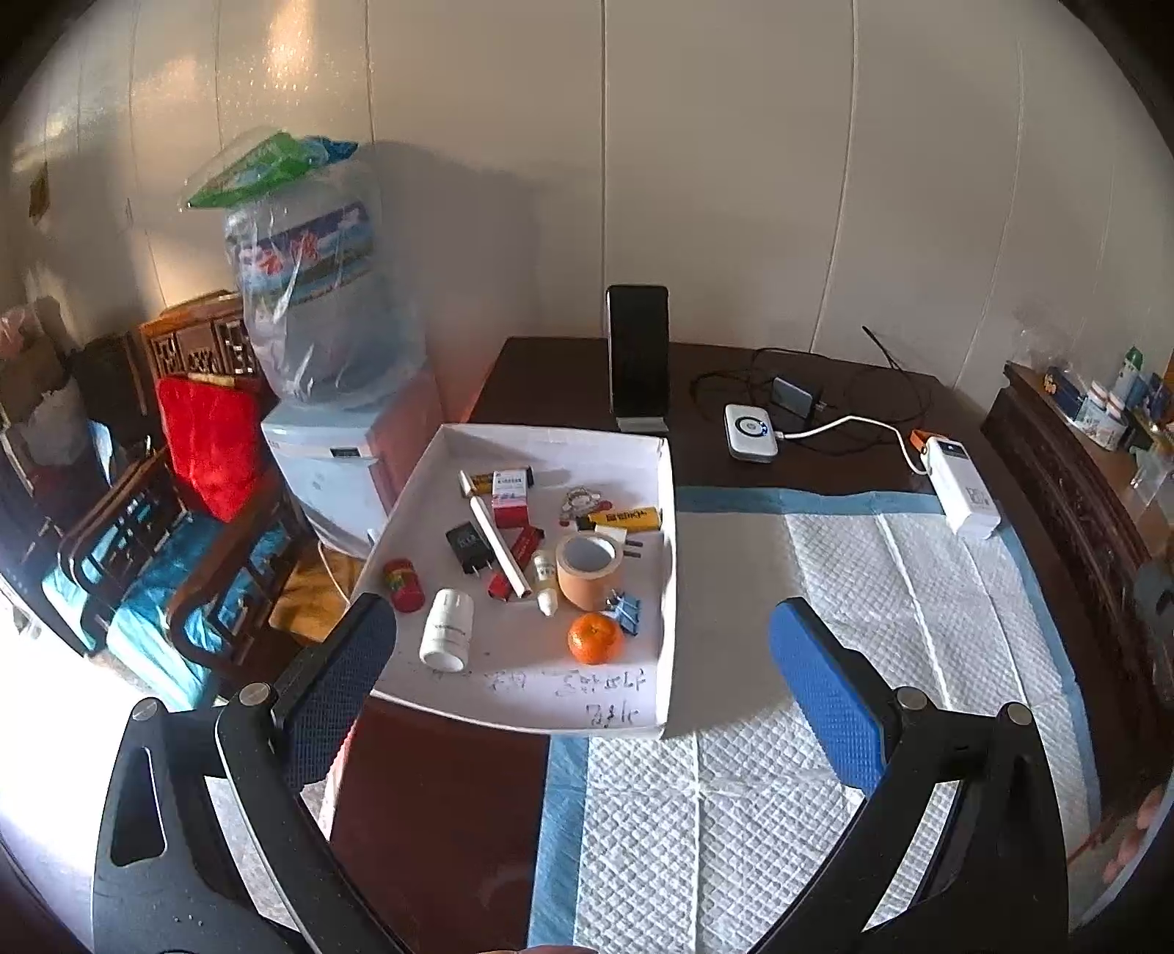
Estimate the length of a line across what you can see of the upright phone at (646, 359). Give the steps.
Physical span ≈ 7.4 cm
Edges: (608, 360), (669, 359)
Span in the image = √((669 - 608)² + (360 - 359)²) = 61 px
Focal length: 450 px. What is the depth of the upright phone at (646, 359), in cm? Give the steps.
Depth = focal length · physical span / span in the image = 450 · 7.4 / 61 = 54.6 cm
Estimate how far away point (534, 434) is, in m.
0.485
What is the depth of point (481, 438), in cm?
49.2
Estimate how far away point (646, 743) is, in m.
0.280
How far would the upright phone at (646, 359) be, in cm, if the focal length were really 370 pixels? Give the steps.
Depth = focal length · physical span / span in the image = 370 · 7.4 / 61 = 44.9 cm
